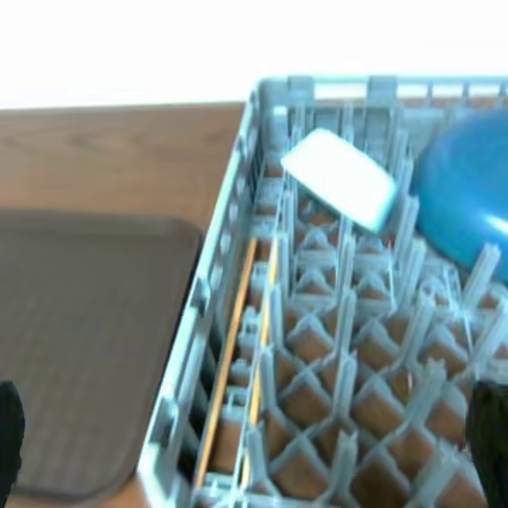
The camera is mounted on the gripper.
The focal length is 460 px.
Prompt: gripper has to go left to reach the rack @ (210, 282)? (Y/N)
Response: Y.

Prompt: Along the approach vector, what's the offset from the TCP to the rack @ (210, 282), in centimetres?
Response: 23.9 cm in the pointing direction.

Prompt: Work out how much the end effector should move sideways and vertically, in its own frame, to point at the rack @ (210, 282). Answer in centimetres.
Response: It's 2.1 cm to the left and 9.7 cm down.

